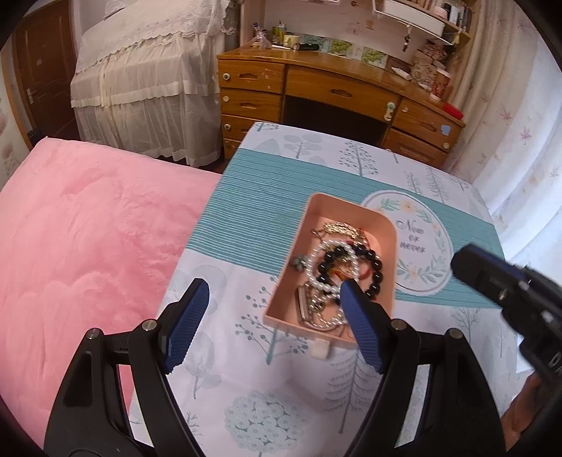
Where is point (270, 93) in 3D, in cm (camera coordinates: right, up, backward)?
(-2.5, 58.3, -87.0)

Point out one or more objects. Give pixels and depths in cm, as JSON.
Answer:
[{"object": "tablecloth", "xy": [415, 239], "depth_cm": 30.6}]

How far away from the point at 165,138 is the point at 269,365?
132.7 cm

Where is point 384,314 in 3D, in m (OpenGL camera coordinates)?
(0.048, -0.041, -0.080)

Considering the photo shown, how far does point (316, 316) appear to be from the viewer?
0.23 meters

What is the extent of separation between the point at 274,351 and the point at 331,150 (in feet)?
1.26

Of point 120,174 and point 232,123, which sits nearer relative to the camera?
point 120,174

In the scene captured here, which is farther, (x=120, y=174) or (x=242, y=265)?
(x=120, y=174)

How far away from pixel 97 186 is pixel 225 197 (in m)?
0.51

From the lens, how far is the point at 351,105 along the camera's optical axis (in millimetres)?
793

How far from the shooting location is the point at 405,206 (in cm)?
34.9

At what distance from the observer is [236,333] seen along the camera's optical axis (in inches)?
8.47

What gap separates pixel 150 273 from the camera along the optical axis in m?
0.37

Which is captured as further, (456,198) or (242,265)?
(456,198)

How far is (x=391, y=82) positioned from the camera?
72.0cm

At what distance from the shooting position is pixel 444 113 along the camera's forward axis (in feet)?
2.06

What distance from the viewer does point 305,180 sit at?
367 mm

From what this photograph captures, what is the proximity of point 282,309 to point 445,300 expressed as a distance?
0.26 meters
